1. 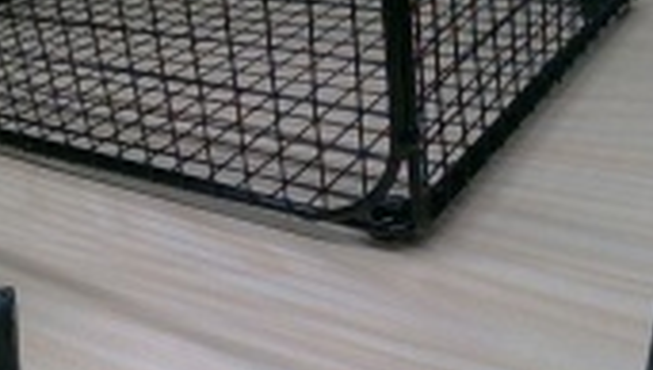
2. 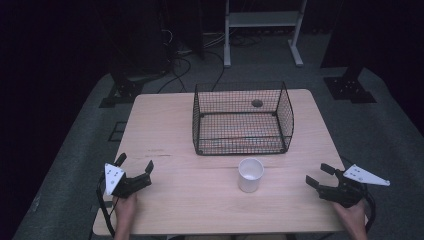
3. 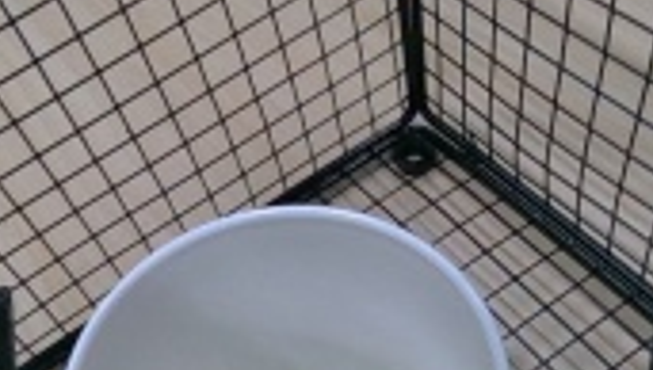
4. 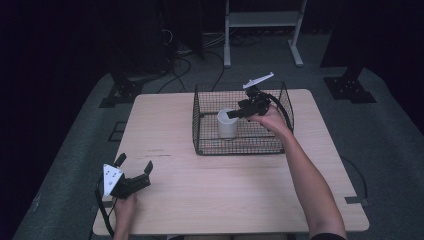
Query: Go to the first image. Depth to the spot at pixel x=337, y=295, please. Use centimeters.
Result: The spot at pixel x=337, y=295 sits about 21.8 centimetres away.
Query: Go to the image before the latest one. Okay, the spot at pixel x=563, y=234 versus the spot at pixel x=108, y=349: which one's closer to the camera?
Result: the spot at pixel x=108, y=349
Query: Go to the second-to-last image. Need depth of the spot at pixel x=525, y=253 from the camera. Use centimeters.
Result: That's 26.8 centimetres.
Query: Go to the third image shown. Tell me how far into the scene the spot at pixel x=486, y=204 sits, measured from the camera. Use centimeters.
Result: About 28.2 centimetres.
